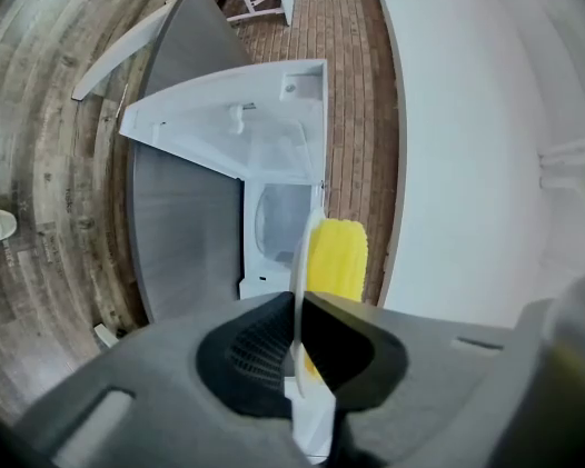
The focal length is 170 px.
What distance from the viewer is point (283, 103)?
107 mm

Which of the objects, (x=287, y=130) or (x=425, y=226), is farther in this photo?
(x=425, y=226)

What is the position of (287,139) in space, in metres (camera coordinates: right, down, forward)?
(-0.007, -0.111, 0.179)

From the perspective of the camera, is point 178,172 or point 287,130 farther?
point 178,172

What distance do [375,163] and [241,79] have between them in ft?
3.01

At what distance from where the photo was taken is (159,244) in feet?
0.80

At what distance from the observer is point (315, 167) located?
0.29m

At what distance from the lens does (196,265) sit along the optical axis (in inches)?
13.54

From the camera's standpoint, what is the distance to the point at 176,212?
0.898 ft

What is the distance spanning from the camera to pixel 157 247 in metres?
0.24

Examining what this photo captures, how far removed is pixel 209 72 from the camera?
0.25 meters

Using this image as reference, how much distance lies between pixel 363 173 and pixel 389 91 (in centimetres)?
55.1

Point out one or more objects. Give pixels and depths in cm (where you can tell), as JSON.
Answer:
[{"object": "plate", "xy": [299, 264]}, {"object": "corn", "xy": [337, 259], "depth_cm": 13.6}]

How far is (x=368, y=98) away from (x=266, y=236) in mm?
954

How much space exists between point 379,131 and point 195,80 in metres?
0.99

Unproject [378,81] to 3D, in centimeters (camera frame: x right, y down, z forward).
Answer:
(51.2, -89.1, 68.4)

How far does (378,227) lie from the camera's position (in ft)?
2.93

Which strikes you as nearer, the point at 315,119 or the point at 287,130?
the point at 315,119
